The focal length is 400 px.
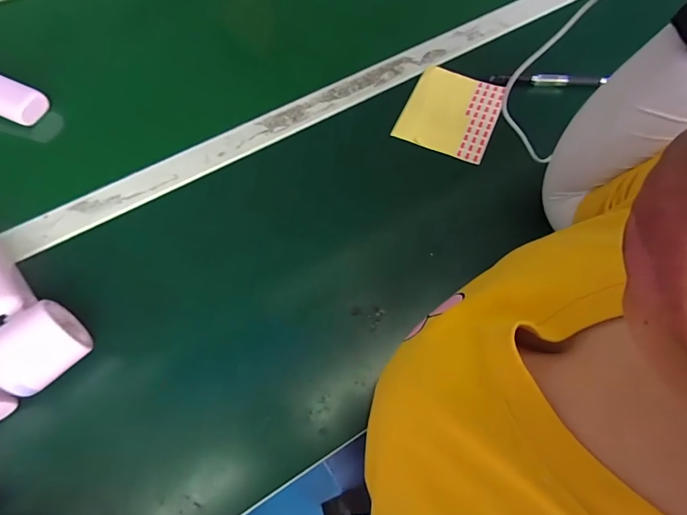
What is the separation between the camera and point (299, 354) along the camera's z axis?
900 mm

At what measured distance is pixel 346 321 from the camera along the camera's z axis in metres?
0.91

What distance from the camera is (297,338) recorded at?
894 mm

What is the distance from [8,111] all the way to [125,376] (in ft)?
1.60

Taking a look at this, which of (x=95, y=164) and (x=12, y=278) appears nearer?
(x=12, y=278)

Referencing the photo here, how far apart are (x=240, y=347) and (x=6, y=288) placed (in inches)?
21.86

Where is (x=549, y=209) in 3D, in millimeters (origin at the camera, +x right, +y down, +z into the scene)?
(186, -44, 358)

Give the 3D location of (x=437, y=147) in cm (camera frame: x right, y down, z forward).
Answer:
(10.2, -12.0, 43.3)

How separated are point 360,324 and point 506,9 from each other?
65.7cm

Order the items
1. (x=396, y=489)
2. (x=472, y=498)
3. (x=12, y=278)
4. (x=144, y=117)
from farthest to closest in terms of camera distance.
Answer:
(x=144, y=117)
(x=12, y=278)
(x=396, y=489)
(x=472, y=498)

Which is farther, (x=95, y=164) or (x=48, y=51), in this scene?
(x=95, y=164)

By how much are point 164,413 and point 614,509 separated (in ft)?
2.64

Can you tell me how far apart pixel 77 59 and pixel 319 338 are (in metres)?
0.67

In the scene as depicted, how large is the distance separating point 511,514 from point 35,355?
33.3cm

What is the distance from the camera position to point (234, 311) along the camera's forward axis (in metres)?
0.84

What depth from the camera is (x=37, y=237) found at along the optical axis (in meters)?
0.39

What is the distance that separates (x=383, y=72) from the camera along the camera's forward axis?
479 mm

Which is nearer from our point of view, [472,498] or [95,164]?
[472,498]

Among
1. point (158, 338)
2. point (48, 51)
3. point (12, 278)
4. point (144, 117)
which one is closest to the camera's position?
point (12, 278)

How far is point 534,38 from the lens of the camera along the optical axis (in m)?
0.52

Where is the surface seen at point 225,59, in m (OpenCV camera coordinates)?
(-0.185, -0.310, 0.621)

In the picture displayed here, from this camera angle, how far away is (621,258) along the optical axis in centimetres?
22.4

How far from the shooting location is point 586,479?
0.15m
